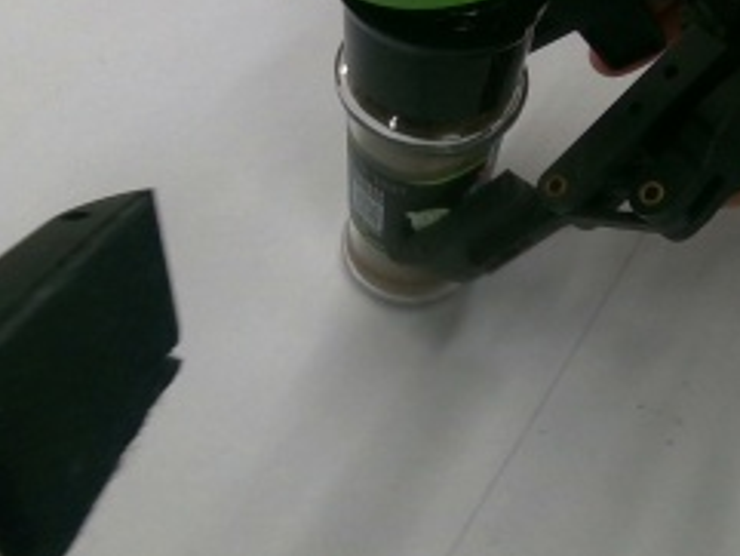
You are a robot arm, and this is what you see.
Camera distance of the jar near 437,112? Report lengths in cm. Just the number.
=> 13.2
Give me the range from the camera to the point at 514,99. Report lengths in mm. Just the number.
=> 140
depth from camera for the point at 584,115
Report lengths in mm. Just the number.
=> 244
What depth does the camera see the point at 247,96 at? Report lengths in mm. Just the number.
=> 245
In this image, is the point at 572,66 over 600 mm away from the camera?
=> No
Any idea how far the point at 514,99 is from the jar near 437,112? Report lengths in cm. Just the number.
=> 2.0
